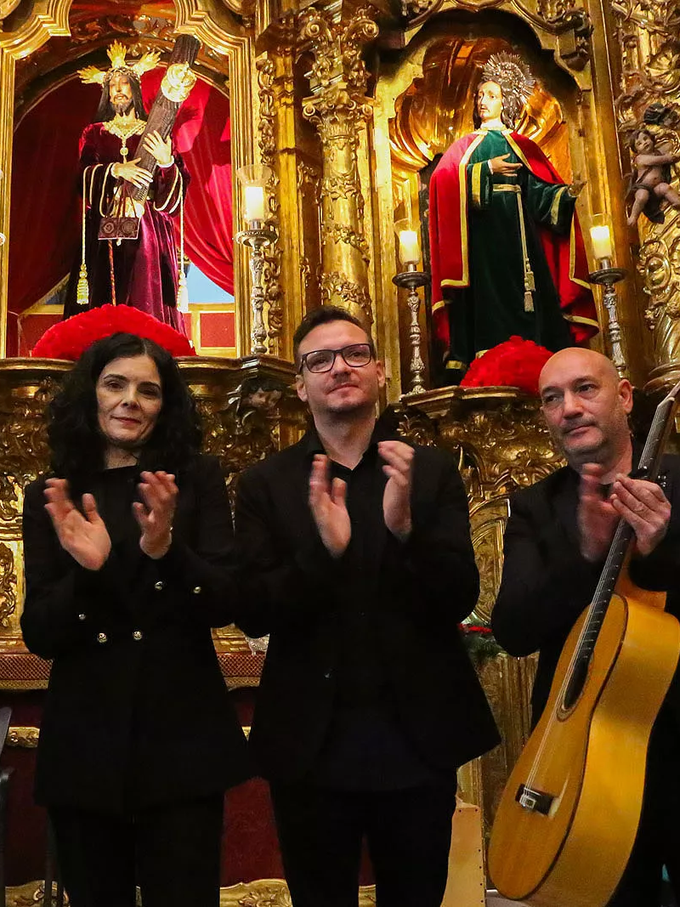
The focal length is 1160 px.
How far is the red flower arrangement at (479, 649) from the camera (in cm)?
426.2
